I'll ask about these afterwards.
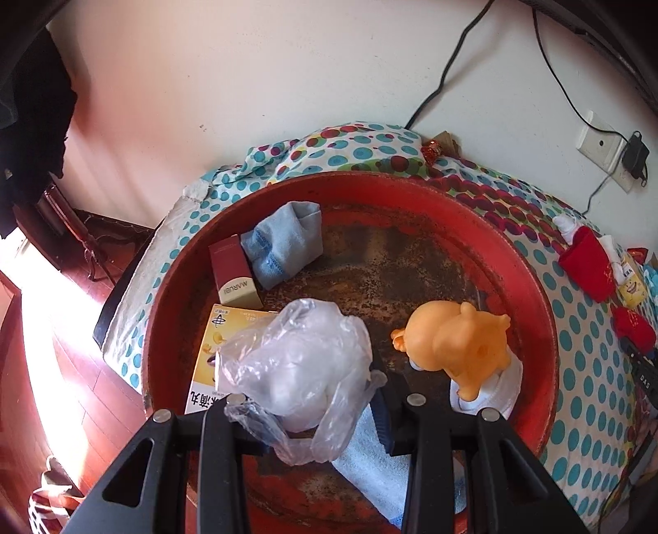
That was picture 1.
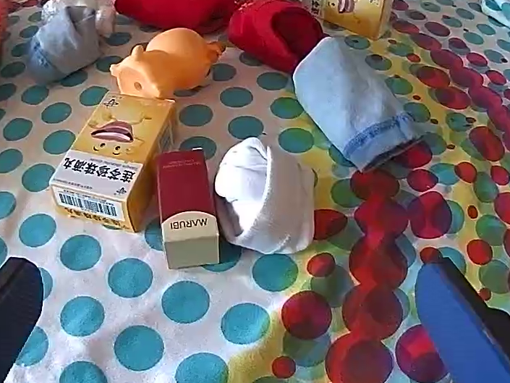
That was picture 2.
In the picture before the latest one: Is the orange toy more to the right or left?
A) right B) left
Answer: A
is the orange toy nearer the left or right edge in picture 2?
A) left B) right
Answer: A
